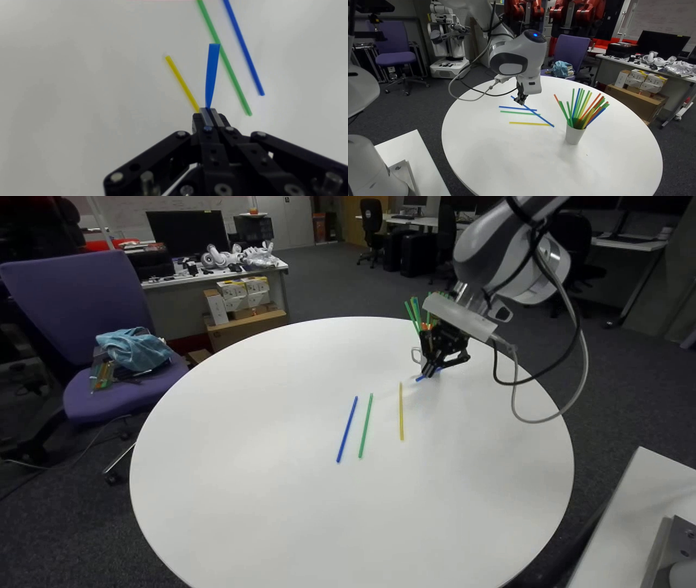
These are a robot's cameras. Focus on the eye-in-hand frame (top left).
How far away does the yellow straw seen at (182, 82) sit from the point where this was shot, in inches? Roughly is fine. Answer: 13in
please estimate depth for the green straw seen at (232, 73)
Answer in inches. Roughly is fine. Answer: 14in
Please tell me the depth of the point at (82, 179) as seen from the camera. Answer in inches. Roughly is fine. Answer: 12in
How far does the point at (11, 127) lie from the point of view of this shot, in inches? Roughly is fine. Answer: 10in
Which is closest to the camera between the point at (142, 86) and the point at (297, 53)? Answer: the point at (142, 86)
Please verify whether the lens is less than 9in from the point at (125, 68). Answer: no
